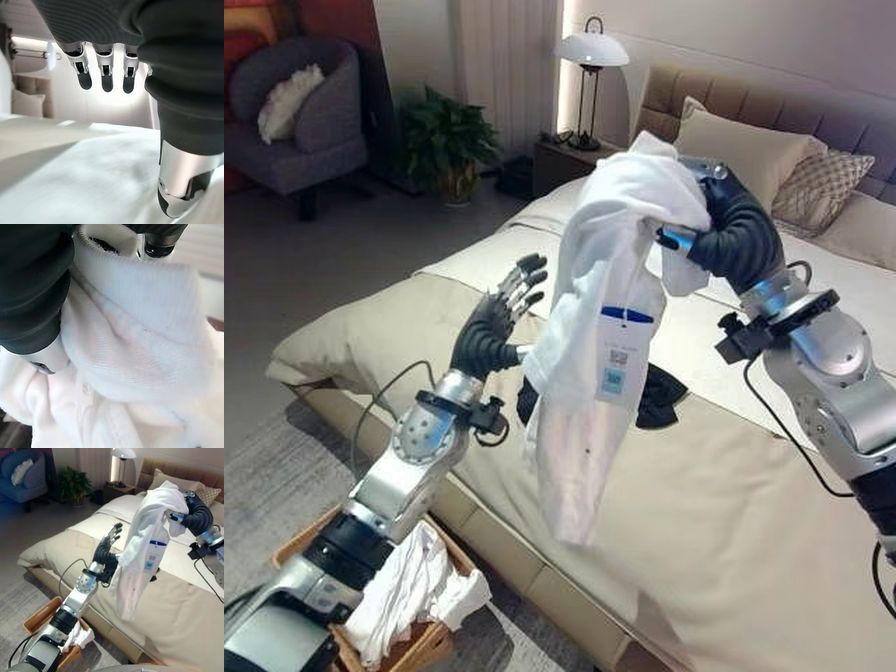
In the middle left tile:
<question>Of the point at <204, 383> and the point at <33, 344>, which one is farther from the camera?</question>
<answer>The point at <204, 383></answer>
<question>Please compute the straight-line distance between the point at <204, 383> and the point at <60, 277>.</question>
<answer>About 0.071 m</answer>
<question>I need the depth offset of the point at <208, 423> relative to the point at <64, 329>, please.</question>
<answer>About 0.021 m</answer>
<question>Does the point at <60, 277> fall at a range of less than 0.11 m from the camera? Yes or no?</question>
<answer>Yes</answer>
<question>For this image, determine the depth of the point at <160, 276>.</question>
<answer>About 0.072 m</answer>
<question>More than 0.05 m between the camera and the point at <67, 320>? Yes or no?</question>
<answer>Yes</answer>
